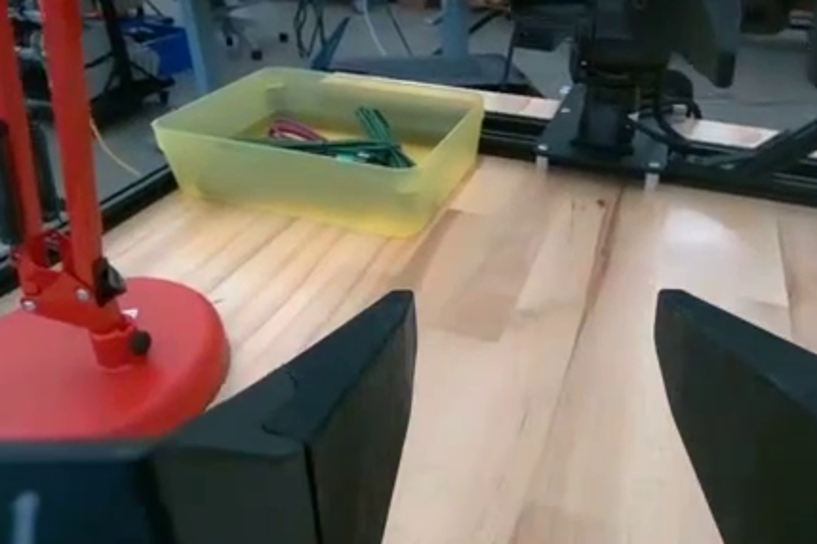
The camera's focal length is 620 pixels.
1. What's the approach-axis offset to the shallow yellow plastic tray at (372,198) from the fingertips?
36.7 centimeters in the pointing direction.
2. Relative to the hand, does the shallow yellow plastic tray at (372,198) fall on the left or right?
It's left for the shallow yellow plastic tray at (372,198).
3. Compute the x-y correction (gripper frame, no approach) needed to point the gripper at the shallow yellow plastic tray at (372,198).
The sideways and vertical offset from the gripper's axis to the shallow yellow plastic tray at (372,198) is 10.1 centimeters to the left and 10.0 centimeters down.
